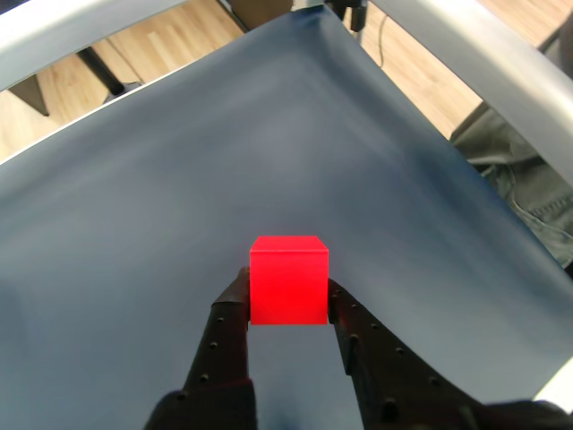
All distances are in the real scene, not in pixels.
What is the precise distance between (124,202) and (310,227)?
18.9cm

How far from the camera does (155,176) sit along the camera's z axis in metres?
0.229

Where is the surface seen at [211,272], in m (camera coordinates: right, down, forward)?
(-0.064, 0.054, 0.206)

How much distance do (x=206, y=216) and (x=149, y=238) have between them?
5.9cm

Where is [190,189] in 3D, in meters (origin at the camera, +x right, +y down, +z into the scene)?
(-0.091, -0.026, 0.224)

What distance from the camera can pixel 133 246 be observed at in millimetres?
215

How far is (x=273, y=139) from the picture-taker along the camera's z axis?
23.2 cm

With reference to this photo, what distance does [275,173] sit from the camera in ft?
0.734

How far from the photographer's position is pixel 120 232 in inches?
8.61

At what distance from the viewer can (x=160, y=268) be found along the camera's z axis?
209mm

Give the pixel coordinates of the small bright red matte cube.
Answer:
[286,280]

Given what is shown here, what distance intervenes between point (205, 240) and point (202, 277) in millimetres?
34

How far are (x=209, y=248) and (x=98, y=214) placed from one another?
0.123 metres

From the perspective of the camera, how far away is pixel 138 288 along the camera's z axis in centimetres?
20.6

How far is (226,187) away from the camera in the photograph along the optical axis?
22.3 centimetres
